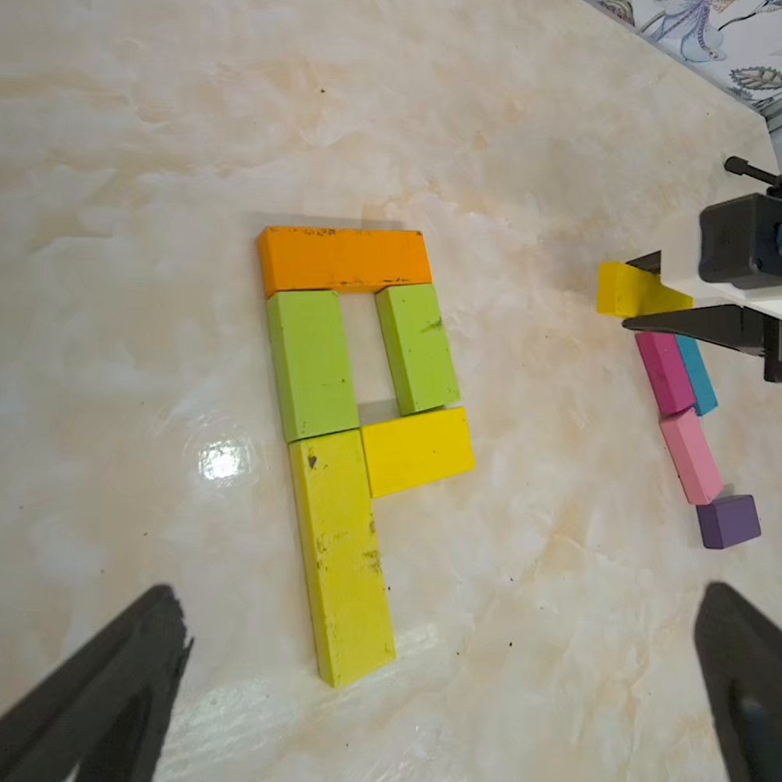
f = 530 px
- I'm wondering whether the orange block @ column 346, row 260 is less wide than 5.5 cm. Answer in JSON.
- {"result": true}
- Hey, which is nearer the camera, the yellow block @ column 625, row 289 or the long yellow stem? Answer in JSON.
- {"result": "long yellow stem"}
